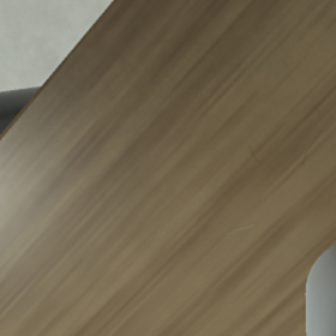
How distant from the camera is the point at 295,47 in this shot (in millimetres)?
204

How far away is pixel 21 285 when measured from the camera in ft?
0.815

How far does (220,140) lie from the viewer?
21.8 cm

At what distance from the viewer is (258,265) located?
8.98 inches

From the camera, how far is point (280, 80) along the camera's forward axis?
20.8cm

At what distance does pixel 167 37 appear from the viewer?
212 millimetres

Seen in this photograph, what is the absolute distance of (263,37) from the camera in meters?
0.205

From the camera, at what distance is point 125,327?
246 mm

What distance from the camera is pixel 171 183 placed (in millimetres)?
226
